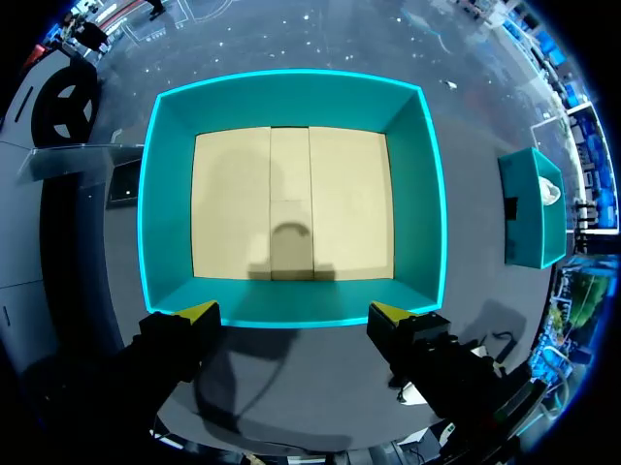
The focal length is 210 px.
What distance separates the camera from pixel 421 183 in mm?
243

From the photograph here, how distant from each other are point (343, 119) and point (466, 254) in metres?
0.38

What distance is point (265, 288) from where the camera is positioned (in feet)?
0.96

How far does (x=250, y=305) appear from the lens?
23.3 cm

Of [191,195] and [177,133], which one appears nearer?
[177,133]

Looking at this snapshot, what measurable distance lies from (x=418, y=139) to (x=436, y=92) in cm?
29.8

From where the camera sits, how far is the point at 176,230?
0.903 feet

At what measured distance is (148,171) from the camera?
0.653 ft

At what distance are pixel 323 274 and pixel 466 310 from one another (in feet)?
1.25

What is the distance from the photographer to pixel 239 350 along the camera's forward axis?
33.4 centimetres

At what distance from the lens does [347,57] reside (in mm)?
332

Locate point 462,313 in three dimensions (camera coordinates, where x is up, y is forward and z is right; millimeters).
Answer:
(-196, 353, 380)

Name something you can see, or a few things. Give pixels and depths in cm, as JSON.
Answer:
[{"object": "shoebox", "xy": [292, 97], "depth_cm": 24.5}]

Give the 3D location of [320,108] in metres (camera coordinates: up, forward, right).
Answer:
(0.188, 0.274, 0.026)

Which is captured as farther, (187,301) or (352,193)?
(352,193)

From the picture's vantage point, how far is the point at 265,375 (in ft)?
1.10

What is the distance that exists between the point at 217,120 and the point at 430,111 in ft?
1.45

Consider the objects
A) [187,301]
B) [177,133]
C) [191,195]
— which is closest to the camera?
[187,301]
